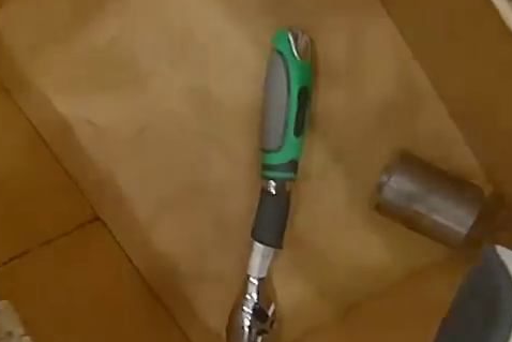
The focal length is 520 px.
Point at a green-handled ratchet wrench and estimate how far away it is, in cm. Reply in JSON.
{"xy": [273, 180], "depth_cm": 30.7}
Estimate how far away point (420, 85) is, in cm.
30.0
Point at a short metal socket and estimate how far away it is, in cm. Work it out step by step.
Location: (428, 198)
Opposite edges: (381, 177), (476, 222)
Apparent span = √((476 − 381)² + (222 − 177)²) = 105 px
True span ≈ 5.6 cm
Depth = focal length × true span / apparent span = 520 × 5.6 / 105 = 27.7 cm
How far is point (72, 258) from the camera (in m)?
0.30
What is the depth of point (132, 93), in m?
0.33
